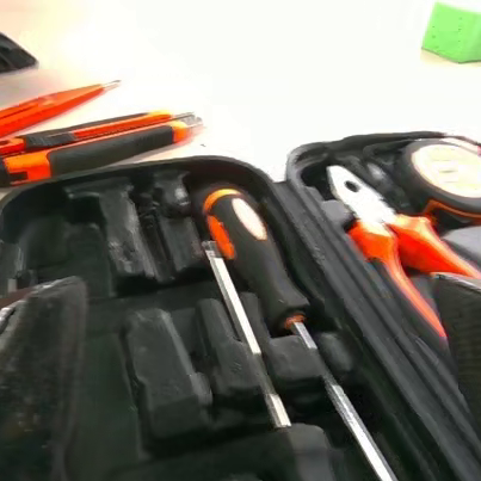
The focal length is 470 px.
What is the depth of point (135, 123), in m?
0.309
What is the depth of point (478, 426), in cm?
8.2
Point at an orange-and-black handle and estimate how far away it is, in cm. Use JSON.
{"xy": [242, 238], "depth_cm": 21.7}
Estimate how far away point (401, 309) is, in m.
0.189
